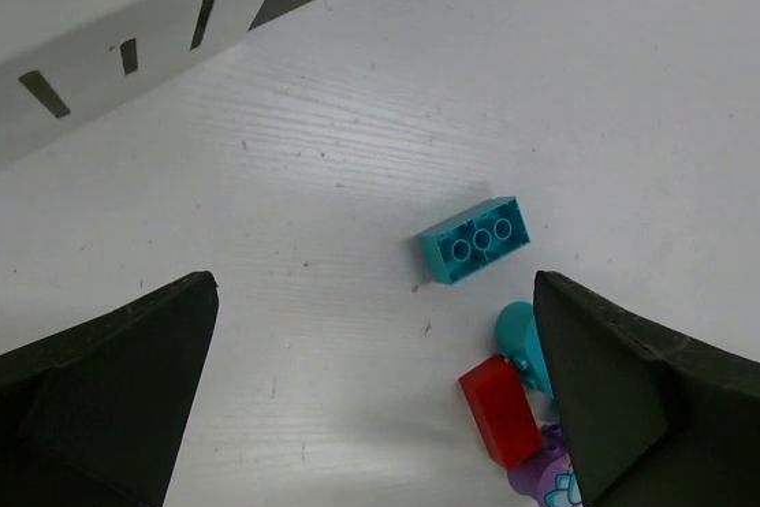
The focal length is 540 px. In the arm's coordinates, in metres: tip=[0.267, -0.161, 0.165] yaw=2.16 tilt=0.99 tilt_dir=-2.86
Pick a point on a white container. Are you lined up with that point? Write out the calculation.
White container: pixel (58, 40)
Where the gripper would land if lowered vertically: (263, 263)
Offset right in the picture: about -0.080 m
Offset up in the picture: about 0.067 m
Picture right, in the arm's axes = (cos(yaw), sin(yaw)) = (cos(2.16), sin(2.16)) = (-0.556, 0.831)
Picture up, in the arm's axes = (-sin(yaw), cos(yaw)) = (-0.831, -0.556)
Move = offset right * picture right + offset up * picture up = -0.080 * (-0.556, 0.831) + 0.067 * (-0.831, -0.556) = (-0.011, -0.104) m
Goal = tip + move = (0.267, -0.161) + (-0.011, -0.104) = (0.256, -0.265) m
Distance to move = sqrt((-0.011)^2 + (-0.104)^2) = 0.105 m
Lined up (within 0.02 m)? 0.105 >= 0.02, so no
